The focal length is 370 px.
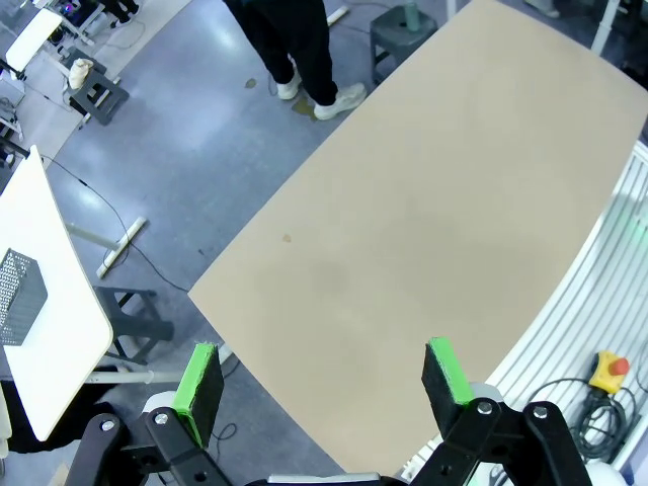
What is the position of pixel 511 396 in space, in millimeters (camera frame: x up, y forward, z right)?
(-326, 699, 422)

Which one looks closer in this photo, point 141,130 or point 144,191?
point 144,191

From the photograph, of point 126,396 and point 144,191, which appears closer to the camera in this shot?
point 126,396

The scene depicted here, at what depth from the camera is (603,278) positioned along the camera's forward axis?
0.70 meters

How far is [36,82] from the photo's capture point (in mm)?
3486

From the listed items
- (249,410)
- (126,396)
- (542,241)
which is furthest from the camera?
(126,396)

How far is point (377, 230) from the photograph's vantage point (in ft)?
2.44

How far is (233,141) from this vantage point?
6.770 ft

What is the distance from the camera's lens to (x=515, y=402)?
2.272 feet

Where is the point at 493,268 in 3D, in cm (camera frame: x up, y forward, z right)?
(-3.6, 66.0, 33.2)

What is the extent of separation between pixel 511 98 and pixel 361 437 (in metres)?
0.81

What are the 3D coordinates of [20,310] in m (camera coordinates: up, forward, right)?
(-0.201, 0.919, -1.009)

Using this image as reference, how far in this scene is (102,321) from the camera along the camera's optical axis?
89.1 centimetres

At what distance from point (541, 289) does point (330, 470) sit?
50.28 inches

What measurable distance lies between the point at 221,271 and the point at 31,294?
748 millimetres

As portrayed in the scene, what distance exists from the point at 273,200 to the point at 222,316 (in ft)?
0.94

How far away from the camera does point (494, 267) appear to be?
660 millimetres

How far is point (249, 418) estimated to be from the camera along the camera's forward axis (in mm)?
1598

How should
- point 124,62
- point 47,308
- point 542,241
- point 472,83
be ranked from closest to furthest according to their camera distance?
point 542,241 → point 472,83 → point 47,308 → point 124,62

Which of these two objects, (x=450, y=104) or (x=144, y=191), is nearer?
(x=450, y=104)

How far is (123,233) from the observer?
83.76 inches

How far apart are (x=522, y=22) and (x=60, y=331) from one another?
1.67 meters

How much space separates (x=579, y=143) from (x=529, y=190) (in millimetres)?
196
